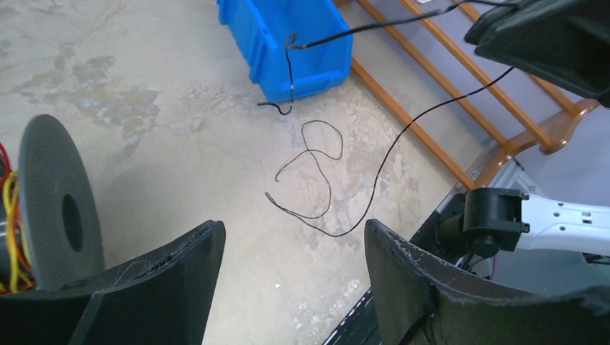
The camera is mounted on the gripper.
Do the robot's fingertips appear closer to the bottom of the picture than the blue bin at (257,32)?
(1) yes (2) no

1

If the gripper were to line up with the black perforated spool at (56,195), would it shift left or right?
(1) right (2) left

2

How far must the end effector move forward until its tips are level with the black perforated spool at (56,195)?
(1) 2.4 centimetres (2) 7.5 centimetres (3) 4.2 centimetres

2

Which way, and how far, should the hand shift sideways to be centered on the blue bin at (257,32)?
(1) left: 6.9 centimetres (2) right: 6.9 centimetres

1

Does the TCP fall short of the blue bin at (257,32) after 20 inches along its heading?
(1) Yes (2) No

2

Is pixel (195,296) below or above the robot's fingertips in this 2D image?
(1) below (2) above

1

